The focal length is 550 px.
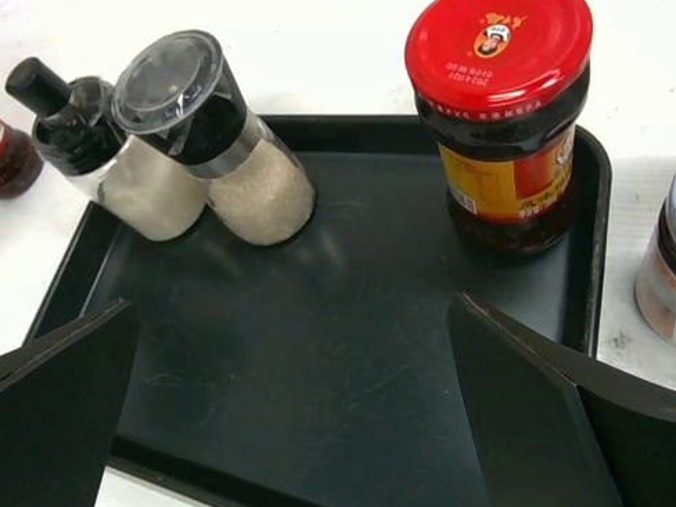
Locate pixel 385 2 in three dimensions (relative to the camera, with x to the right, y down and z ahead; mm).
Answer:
(37, -195, 418)

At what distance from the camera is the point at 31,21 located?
1.956ft

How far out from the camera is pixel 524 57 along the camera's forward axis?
0.623ft

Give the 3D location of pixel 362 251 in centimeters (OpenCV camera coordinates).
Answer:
(1.4, -0.1, 33.3)

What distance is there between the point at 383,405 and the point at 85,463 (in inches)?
7.74

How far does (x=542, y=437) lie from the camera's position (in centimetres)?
9.2

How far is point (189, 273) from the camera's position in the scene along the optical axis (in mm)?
368

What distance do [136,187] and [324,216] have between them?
0.394 feet

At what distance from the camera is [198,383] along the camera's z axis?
1.084 feet

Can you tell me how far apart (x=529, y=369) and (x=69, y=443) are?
0.290ft

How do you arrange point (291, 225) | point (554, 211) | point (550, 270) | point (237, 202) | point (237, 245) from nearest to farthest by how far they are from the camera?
point (554, 211) < point (550, 270) < point (237, 202) < point (291, 225) < point (237, 245)

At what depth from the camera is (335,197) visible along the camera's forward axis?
0.355m

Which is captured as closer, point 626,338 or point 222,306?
point 626,338

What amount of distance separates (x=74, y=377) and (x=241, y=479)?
0.700 ft

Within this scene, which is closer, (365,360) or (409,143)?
(365,360)

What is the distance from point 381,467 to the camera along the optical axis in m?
0.278

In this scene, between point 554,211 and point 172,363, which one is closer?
point 554,211

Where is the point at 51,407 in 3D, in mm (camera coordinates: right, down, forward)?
(-53, 29, 98)

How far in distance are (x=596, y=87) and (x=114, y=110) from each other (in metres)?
0.275

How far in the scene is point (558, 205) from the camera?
0.880 ft

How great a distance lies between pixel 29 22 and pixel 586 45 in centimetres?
62.9

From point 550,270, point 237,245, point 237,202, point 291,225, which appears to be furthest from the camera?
point 237,245

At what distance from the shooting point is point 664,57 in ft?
1.063
